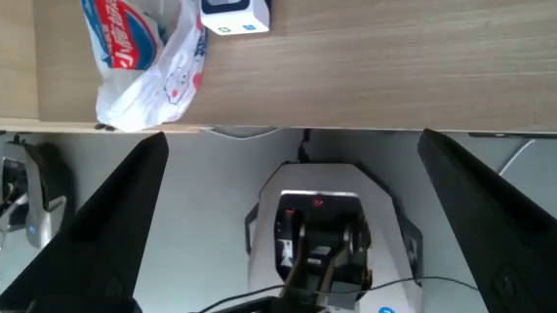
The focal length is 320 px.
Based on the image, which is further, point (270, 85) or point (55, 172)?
point (55, 172)

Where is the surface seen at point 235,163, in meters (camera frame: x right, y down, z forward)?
(-0.181, 0.028, 1.336)

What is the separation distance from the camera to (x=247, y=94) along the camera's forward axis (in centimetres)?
48.5

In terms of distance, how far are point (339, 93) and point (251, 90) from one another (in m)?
0.137

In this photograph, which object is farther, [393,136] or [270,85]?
[393,136]

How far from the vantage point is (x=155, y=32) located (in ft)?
1.827

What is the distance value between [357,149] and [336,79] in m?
0.735

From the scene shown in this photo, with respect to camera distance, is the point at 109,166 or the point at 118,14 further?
the point at 109,166

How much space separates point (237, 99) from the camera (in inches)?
19.43

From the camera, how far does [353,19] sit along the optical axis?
1.349ft

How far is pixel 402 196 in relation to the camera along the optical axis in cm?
108.5

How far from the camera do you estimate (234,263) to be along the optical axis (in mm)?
1370

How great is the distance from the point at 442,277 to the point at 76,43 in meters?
1.229

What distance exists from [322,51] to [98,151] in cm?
169.1

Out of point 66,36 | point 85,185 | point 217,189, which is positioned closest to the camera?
point 66,36

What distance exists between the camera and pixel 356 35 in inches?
16.15

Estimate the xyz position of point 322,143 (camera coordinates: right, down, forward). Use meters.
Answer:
(0.159, -0.047, 1.174)

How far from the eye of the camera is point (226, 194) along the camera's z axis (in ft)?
4.481

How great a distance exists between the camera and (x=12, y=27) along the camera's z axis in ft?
2.311

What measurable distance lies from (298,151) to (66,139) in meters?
1.499

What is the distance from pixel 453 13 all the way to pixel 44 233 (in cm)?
202.1

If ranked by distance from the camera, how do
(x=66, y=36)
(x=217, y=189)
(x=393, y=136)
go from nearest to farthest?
(x=66, y=36) → (x=393, y=136) → (x=217, y=189)

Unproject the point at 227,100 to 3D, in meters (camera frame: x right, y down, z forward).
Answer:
(-0.080, -0.088, 0.501)
